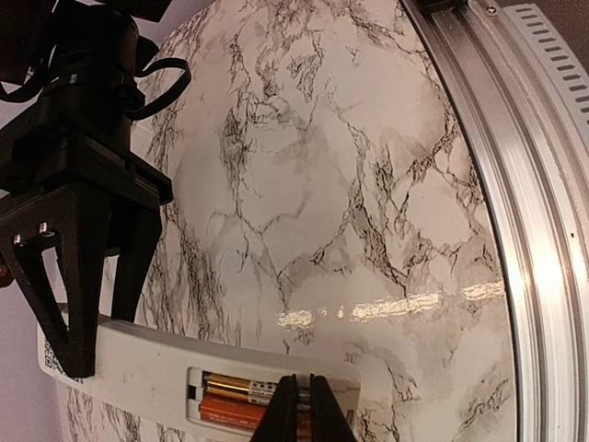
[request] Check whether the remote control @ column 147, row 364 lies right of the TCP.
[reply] Nope.
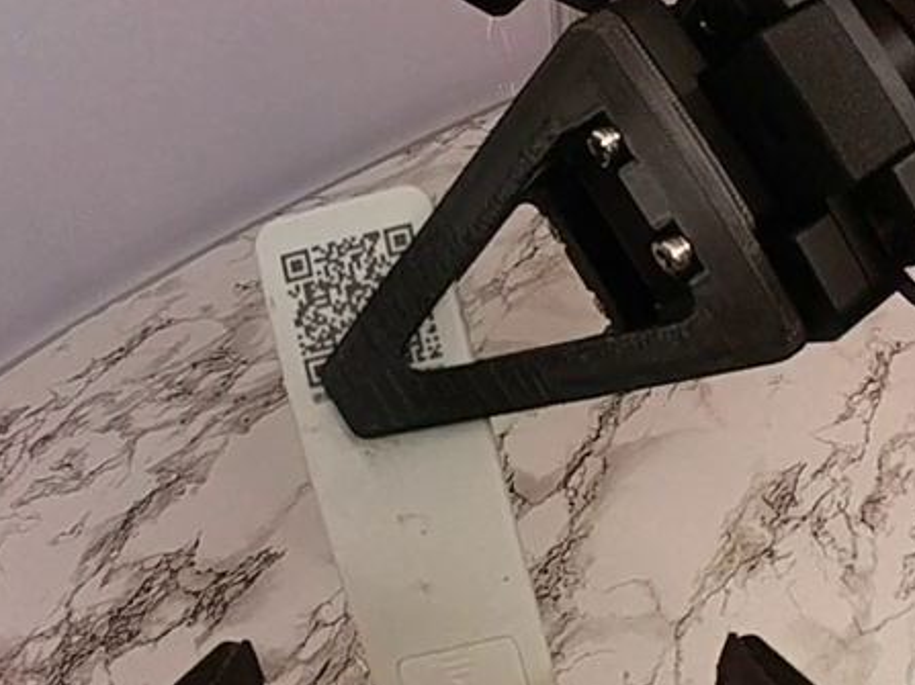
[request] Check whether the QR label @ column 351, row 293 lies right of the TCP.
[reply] Nope.
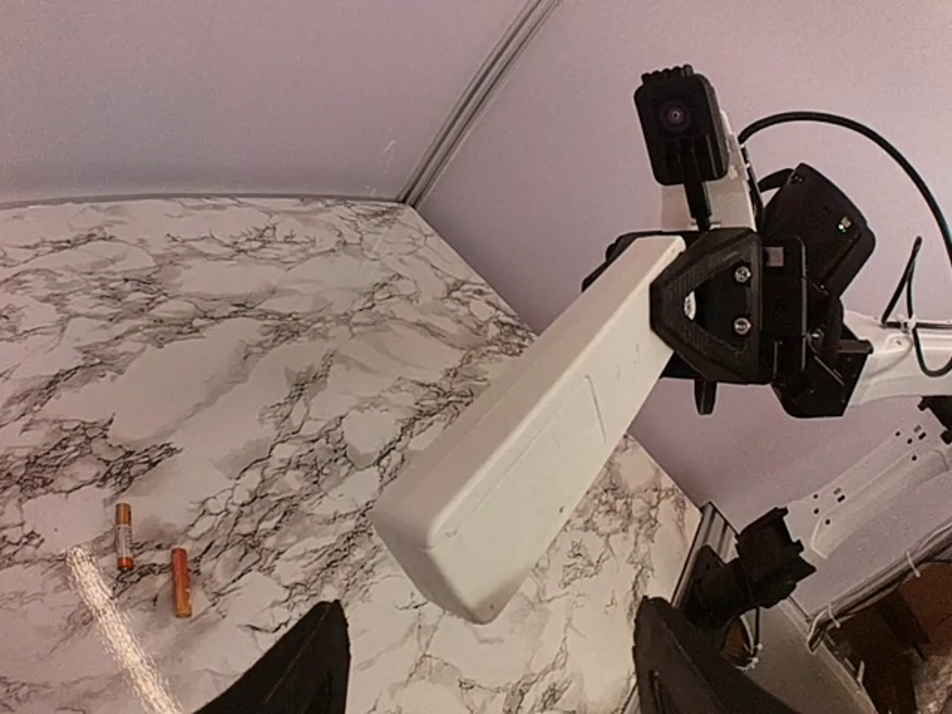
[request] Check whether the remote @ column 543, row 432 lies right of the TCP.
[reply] Yep.
